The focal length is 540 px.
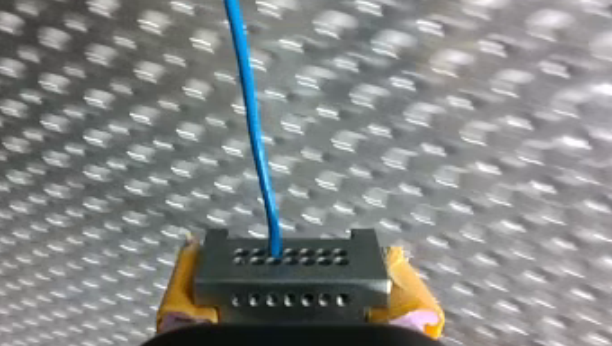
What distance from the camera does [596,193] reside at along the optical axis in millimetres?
190

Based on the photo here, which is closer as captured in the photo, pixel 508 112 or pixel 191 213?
pixel 508 112

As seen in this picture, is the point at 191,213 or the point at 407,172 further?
the point at 191,213

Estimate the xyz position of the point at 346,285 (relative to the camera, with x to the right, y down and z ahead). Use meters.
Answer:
(0.008, 0.023, 0.112)

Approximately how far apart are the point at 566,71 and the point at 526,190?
0.149 feet

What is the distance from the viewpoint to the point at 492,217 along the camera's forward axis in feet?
0.675

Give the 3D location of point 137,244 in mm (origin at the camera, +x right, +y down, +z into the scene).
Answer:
(-83, 35, 262)

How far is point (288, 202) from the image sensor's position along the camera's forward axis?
0.736 feet

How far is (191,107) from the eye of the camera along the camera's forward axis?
0.208 m

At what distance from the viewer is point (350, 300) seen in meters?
0.113

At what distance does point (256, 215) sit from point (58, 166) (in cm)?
9.4

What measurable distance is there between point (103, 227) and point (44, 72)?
8.2cm

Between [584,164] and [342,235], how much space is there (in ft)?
0.300

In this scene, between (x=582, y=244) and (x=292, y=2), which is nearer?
(x=292, y=2)

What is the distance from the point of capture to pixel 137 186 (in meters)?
0.239

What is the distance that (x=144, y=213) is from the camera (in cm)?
24.8

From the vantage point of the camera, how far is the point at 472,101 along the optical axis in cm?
18.1
